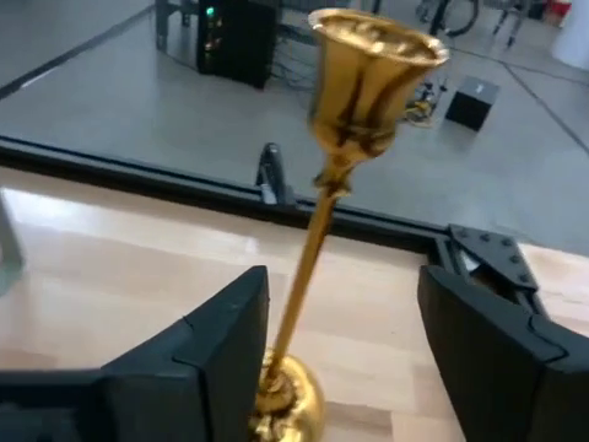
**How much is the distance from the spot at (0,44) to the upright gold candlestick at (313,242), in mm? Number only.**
2904

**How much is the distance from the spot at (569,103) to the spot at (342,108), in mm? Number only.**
4596

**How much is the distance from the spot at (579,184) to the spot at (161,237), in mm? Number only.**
2870

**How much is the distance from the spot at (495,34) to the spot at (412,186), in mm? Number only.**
4259

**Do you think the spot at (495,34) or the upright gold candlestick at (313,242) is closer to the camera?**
upright gold candlestick at (313,242)

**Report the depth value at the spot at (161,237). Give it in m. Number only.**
0.291

